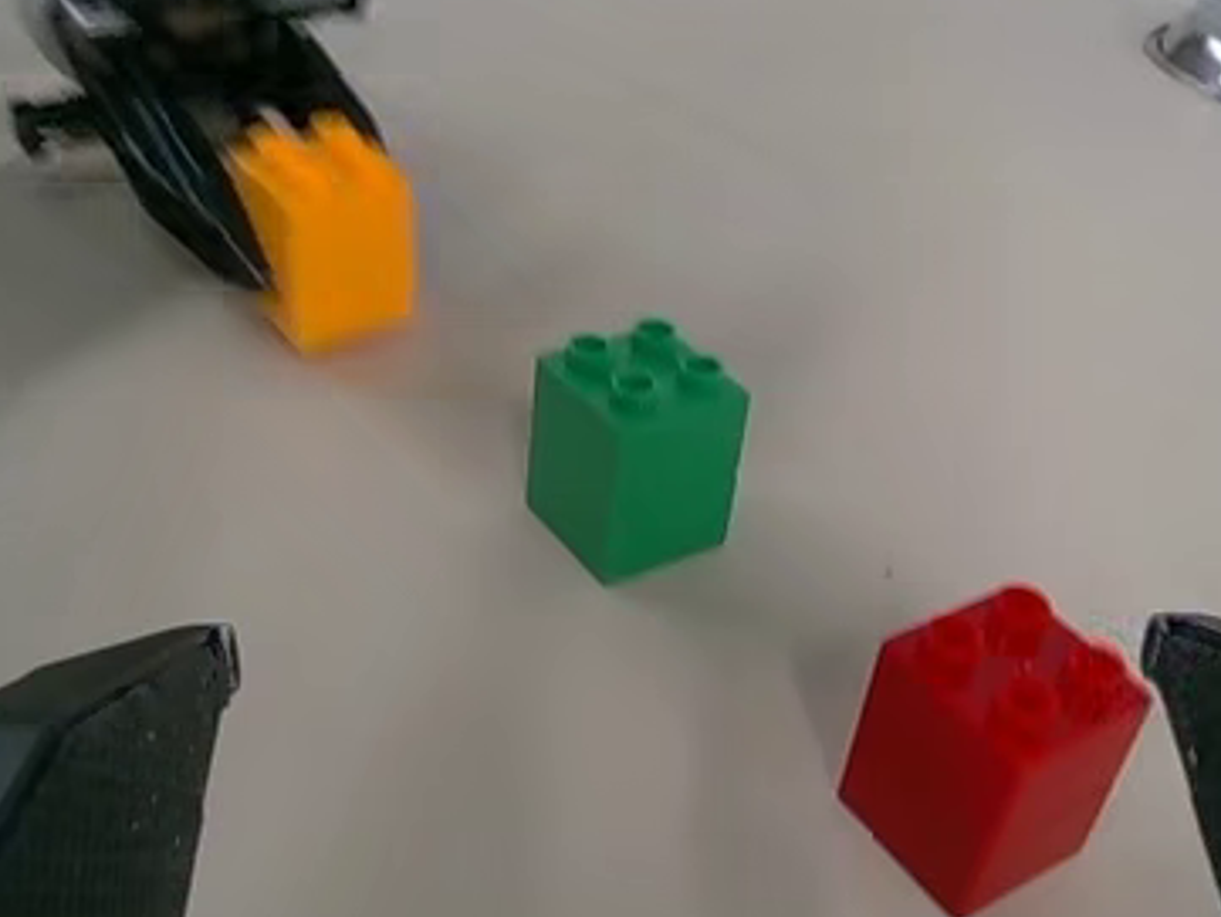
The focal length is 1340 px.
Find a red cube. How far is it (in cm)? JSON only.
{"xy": [992, 746], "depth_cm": 19.0}
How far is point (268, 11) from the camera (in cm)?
33.4
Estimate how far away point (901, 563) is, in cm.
28.6
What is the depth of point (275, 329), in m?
0.338
